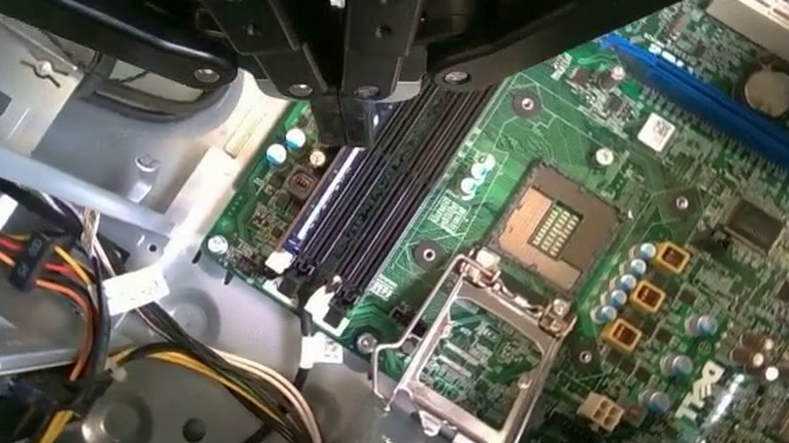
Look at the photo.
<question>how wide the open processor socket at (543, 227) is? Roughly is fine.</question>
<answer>About 4 cm.</answer>
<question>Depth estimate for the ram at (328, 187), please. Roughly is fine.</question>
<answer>About 21 cm.</answer>
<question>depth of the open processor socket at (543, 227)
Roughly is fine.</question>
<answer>About 22 cm.</answer>
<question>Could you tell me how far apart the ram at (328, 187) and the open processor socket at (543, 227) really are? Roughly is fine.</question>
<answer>About 9 cm.</answer>
